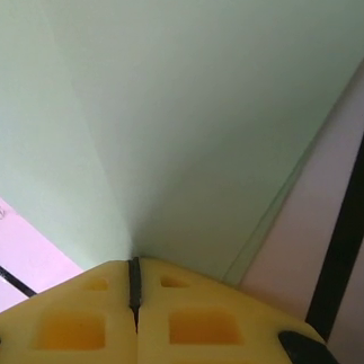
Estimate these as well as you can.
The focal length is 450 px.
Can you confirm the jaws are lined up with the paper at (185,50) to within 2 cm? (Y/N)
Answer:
N
